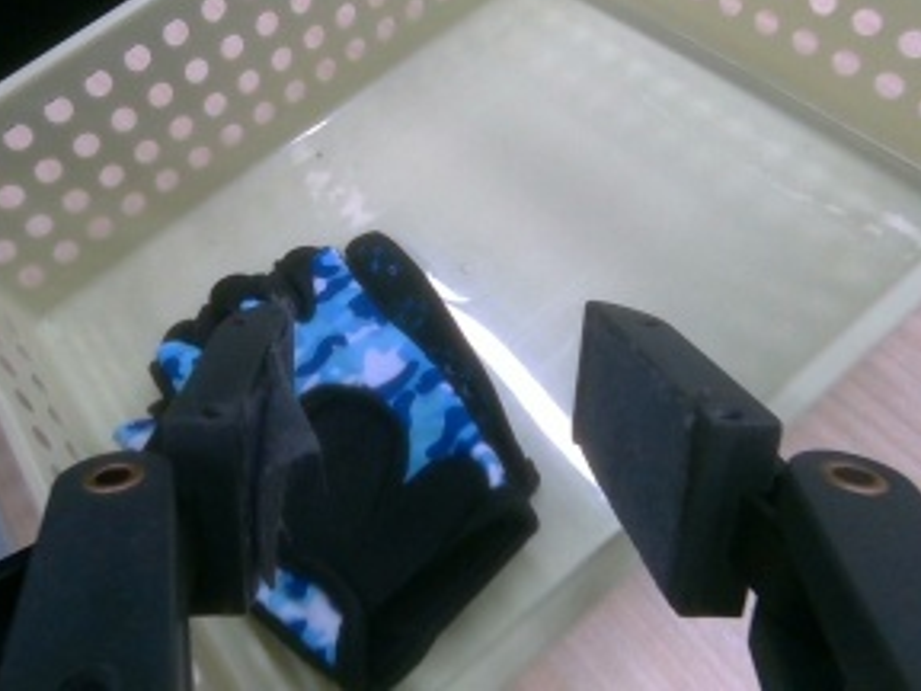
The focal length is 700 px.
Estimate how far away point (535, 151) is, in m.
0.258
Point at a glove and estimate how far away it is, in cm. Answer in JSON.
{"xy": [410, 523], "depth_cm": 17.4}
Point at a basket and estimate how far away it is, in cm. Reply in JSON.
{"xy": [692, 123], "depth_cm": 25.0}
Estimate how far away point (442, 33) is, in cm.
29.6
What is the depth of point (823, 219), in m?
0.223
